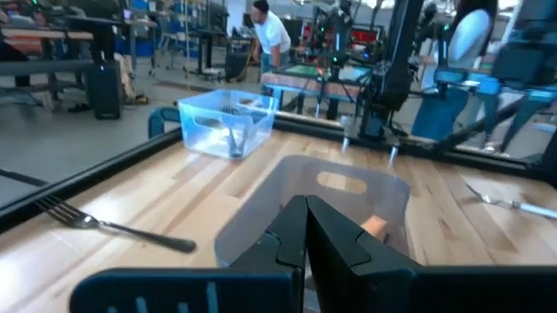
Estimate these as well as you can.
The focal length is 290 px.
Can you tell how far the surface at column 123, row 224 is from the camera (meters)?
0.314
Can you tell how far the surface at column 247, row 147 is from the camera (meters)?
0.514
Can you tell how far the surface at column 487, row 165 is from the camera (meters)?
0.610
Can you tell how far the surface at column 242, row 168 is from the camera (meters)?
0.480
Can you tell how far the surface at column 333, row 244 is from the camera (meters)?
0.068
Can you tell how far the surface at column 56, row 286 is from the camera (meters)?
0.231
distance camera the surface at column 207, row 146
Measure in meters.
0.515
Q: distance between the surface at column 333, row 244 and the surface at column 487, row 165 (meters)?
0.695
